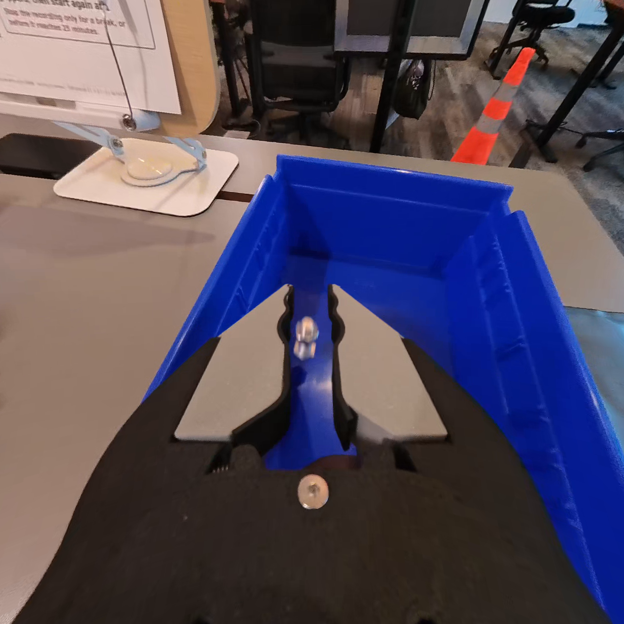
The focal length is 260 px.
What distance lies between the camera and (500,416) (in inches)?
6.97

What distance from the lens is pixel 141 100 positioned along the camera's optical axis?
0.227 meters

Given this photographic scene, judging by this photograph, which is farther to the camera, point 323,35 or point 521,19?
point 521,19

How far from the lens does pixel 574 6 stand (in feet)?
12.311

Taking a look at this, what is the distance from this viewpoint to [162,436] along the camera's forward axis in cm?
6.3

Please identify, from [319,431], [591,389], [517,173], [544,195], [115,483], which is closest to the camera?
[115,483]

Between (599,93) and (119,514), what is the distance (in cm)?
470.7

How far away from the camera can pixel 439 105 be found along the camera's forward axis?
249.8 centimetres

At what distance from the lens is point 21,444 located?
7.83 inches

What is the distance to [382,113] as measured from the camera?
53.8 centimetres

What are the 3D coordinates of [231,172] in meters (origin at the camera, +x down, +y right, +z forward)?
(-0.214, -0.123, 0.402)

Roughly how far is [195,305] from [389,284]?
212mm

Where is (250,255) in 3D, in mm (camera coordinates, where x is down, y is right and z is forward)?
(-45, -48, 206)

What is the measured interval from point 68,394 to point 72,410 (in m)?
0.016

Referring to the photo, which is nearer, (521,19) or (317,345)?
(317,345)

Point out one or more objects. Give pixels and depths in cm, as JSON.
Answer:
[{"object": "blue plastic bin", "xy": [526, 304], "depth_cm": 17.9}]

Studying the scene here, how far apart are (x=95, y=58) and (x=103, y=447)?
12.24 inches

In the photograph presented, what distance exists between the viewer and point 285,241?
0.286 m
